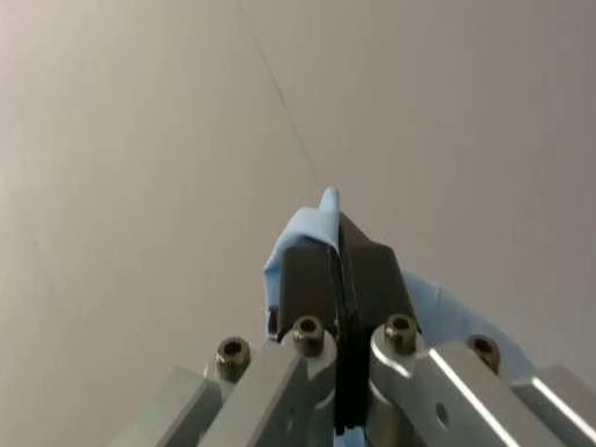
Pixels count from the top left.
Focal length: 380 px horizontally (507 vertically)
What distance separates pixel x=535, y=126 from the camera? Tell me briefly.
Maybe 44.0cm.
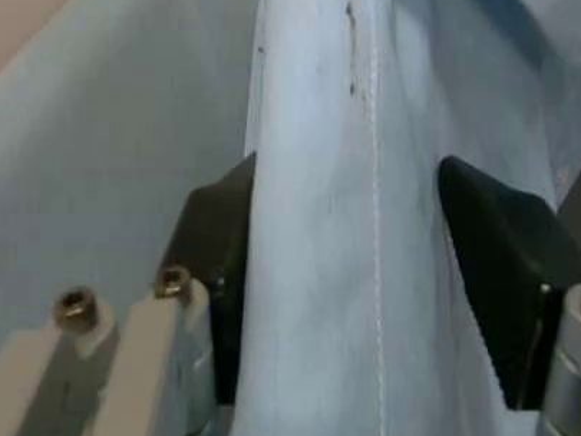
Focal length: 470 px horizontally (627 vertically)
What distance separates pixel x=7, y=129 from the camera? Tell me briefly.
Maybe 53.4cm.
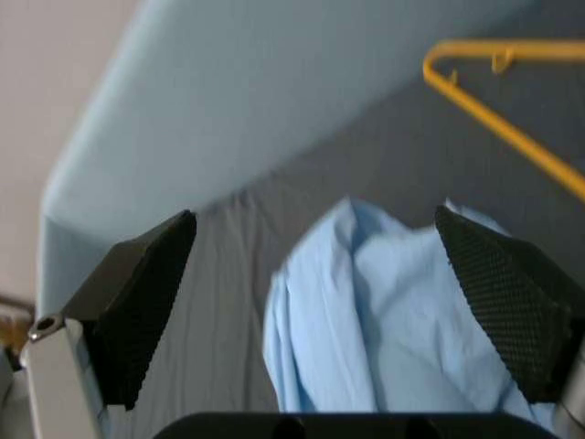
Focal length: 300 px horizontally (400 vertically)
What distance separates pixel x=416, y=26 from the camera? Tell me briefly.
Maybe 47.5cm.
